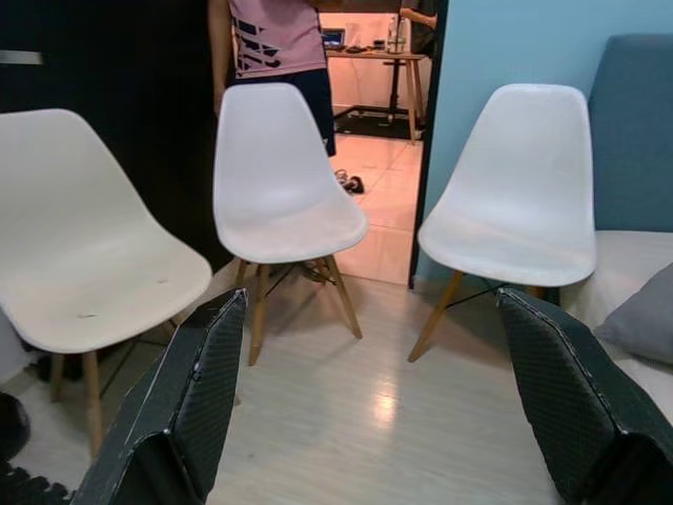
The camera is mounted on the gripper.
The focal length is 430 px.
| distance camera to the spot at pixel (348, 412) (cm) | 107 |
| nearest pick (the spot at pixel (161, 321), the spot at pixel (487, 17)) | spot at pixel (161, 321) |
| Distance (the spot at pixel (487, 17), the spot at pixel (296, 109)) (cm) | 57 |
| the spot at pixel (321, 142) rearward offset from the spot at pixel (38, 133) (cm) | 39 |
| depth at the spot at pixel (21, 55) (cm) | 89 |
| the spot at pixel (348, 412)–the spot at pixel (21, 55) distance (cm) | 107 |
